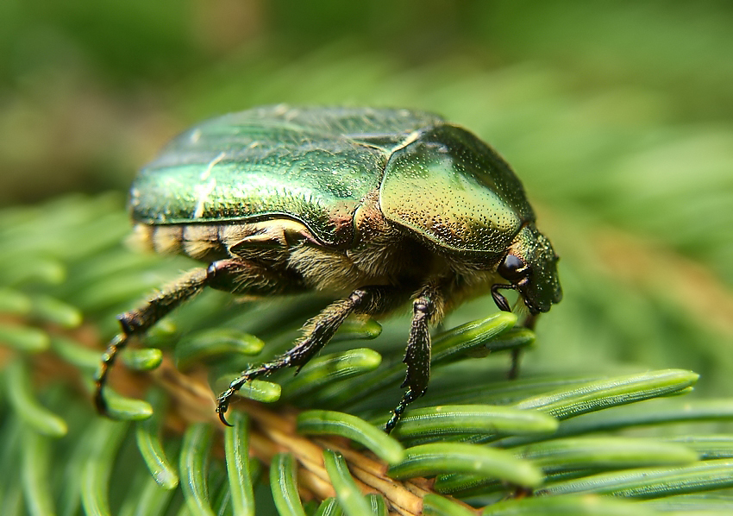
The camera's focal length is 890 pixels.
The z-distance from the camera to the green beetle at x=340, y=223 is 33 mm.
